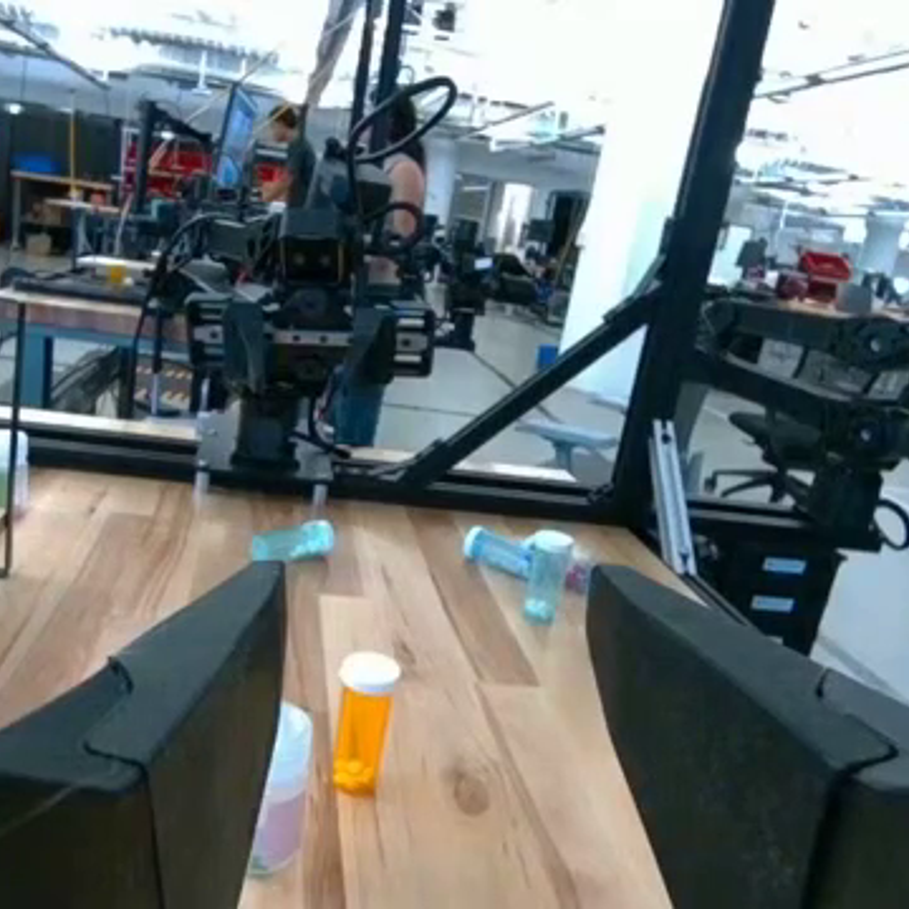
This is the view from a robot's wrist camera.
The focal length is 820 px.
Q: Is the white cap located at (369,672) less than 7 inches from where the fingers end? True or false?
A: False
